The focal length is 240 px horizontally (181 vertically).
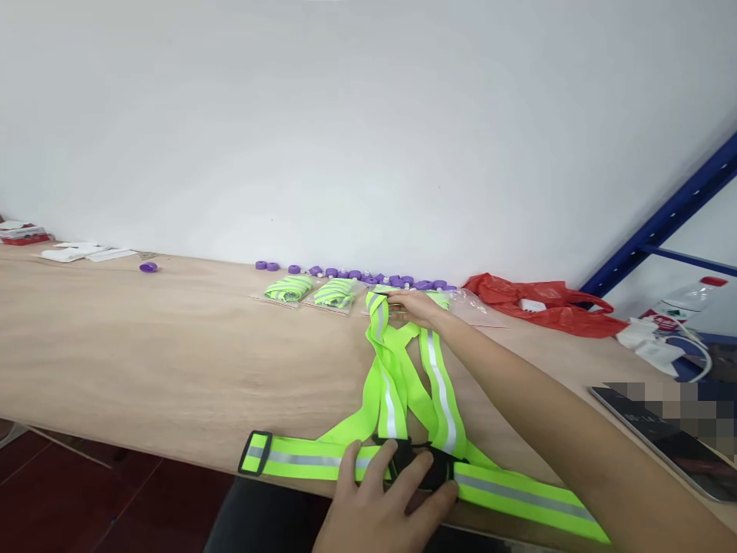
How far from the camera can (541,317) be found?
703 millimetres

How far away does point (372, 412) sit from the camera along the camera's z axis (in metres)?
0.344

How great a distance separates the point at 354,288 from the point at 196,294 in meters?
0.408

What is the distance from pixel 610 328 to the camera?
70.7 cm

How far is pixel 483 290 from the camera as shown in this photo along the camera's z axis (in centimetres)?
72.9

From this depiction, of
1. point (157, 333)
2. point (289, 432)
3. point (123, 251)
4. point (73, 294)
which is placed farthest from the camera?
point (123, 251)

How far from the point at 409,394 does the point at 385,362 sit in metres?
0.070

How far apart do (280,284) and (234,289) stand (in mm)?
126

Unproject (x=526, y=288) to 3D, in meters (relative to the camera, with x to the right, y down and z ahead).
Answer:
(0.435, 0.047, 0.772)

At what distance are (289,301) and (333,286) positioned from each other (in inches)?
5.04

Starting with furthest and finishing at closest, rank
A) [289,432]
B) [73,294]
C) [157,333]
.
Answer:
[73,294], [157,333], [289,432]

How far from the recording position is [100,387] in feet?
0.925

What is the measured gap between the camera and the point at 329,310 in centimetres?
55.6

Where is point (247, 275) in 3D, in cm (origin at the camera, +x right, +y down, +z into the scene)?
(-37.0, -0.4, 66.7)

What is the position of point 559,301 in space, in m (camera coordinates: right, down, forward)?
(0.527, 0.093, 0.791)

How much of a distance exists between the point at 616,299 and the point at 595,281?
92mm

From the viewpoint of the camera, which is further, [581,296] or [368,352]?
[581,296]

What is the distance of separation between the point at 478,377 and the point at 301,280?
468mm

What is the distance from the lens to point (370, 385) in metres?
0.378

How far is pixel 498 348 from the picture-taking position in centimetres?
33.0

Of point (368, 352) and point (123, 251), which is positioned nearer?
point (368, 352)

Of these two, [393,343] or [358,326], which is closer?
[393,343]

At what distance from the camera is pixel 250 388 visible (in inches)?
13.37
